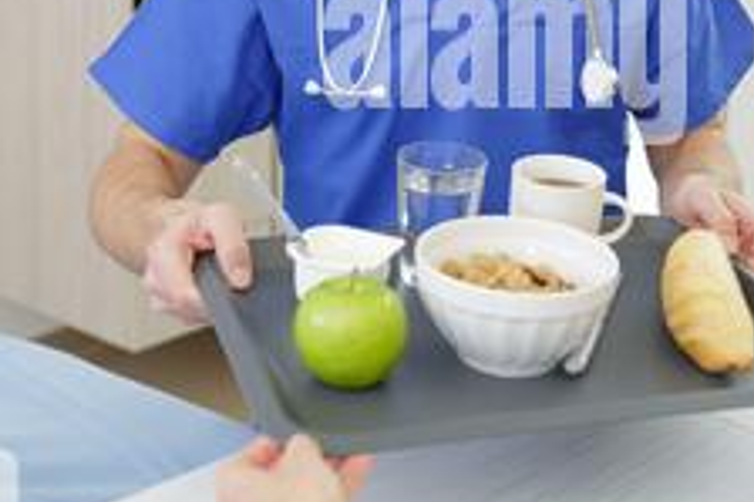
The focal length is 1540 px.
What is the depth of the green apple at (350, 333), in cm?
110.9
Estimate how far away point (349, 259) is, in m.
1.28
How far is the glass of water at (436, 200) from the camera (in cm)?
135.4
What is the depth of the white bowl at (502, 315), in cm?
113.8
